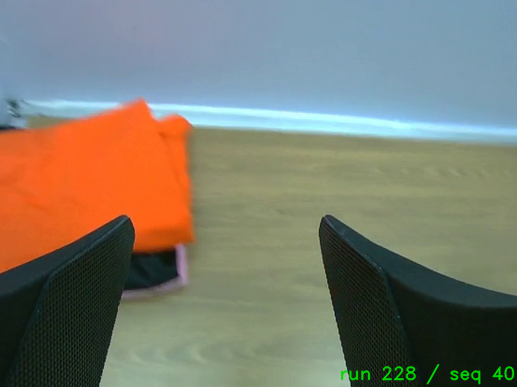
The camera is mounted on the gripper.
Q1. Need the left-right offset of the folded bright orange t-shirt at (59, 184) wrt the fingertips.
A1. left: 7.2 inches

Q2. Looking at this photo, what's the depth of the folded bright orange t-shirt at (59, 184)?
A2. 15.1 inches

